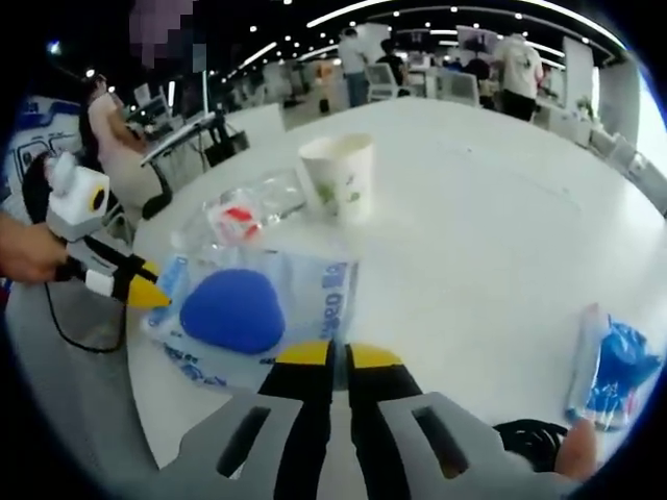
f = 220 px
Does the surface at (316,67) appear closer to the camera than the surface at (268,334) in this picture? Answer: Nope.
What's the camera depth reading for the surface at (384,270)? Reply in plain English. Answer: From where the picture was taken, the surface at (384,270) is about 17.9 centimeters away.
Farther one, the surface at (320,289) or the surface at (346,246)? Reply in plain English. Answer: Of the surface at (320,289) and the surface at (346,246), the camera is farther from the surface at (346,246).
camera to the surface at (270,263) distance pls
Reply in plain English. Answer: The surface at (270,263) sits 20.0 centimeters from the camera.
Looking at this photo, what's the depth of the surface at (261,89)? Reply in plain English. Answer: The surface at (261,89) has a depth from the camera of 384.5 centimeters.
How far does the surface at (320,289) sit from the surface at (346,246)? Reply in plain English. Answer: The vector from the surface at (346,246) to the surface at (320,289) has a length of 5.4 centimeters.
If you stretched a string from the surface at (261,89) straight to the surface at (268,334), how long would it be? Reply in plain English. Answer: The actual distance between the surface at (261,89) and the surface at (268,334) is close to 542.9 centimeters.
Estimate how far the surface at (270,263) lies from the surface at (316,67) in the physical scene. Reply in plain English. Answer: The distance separating the surface at (316,67) and the surface at (270,263) is roughly 525.9 centimeters.
